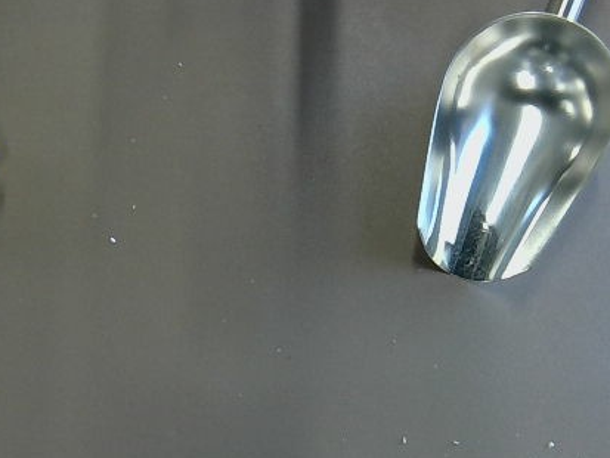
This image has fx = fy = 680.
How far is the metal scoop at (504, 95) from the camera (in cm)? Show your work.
Real span ≈ 9.7 cm
Endpoints: (449, 64), (603, 152)
Apparent span = sqrt((603 - 449)^2 + (152 - 64)^2) = 177 px
Distance = focal length * real span / apparent span = 680 * 9.7 / 177 = 37.3 cm
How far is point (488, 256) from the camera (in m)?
0.382
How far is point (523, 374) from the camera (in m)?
0.385
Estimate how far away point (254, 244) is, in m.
0.404
